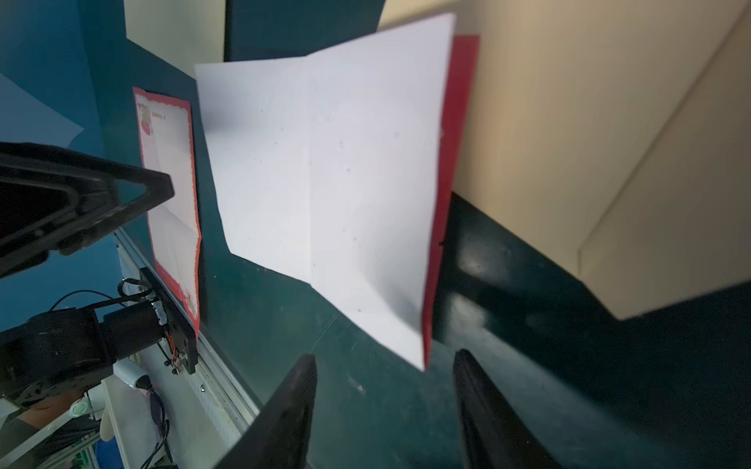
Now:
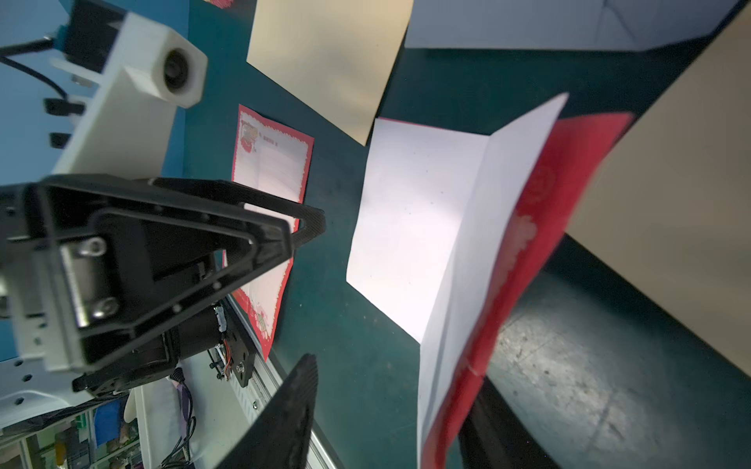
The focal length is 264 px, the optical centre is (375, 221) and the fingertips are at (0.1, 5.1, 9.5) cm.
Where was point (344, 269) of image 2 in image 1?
[224, 238]
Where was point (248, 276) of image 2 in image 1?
[75, 223]
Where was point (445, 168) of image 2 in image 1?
[277, 102]
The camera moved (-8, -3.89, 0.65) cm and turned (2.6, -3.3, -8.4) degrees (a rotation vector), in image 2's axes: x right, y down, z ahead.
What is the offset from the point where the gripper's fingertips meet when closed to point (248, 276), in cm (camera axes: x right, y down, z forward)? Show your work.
Same point in image 1: (75, 223)
Lens distortion: small
With the camera's turn undone = (75, 223) rotated by (-2.6, 3.3, 8.4) degrees = (110, 194)
Shift in x = 110 − 248 = -138 px
Pixels from centre = 110 − 375 = -265 px
Depth = (focal length × move right − pixels from centre × move ahead) / shift = (264 × (-8) − (-265) × 0.65) / (-138) = (-2112 − (-172.25)) / (-138) = -1939.75 / (-138) = 14.1 cm
Right of the camera ≈ -6.8 cm
Down from the camera ≈ 2.7 cm
From the fingertips = (right, down, depth) − fingertips = (-6.8, 2.7, 14.1) − (0.1, 5.1, 9.5) = (-6.9, -2.4, 4.6) cm
Between the fingers? no
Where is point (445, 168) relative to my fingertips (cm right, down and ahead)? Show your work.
Same point in image 1: (277, 102)
Lens distortion: small
With the camera's turn undone = (277, 102) rotated by (-2.6, 3.3, 8.4) degrees = (312, 107)
Shift in x = 312 − 445 = -133 px
Pixels from centre = 312 − 375 = -63 px
Depth = (focal length × move right − pixels from centre × move ahead) / shift = (264 × (-8) − (-63) × 0.65) / (-133) = (-2112 − (-40.95)) / (-133) = -2071.05 / (-133) = 15.6 cm
Right of the camera ≈ 4.1 cm
Down from the camera ≈ -2.9 cm
From the fingertips = (right, down, depth) − fingertips = (4.1, -2.9, 15.6) − (0.1, 5.1, 9.5) = (4.0, -8.0, 6.1) cm
Between the fingers? no
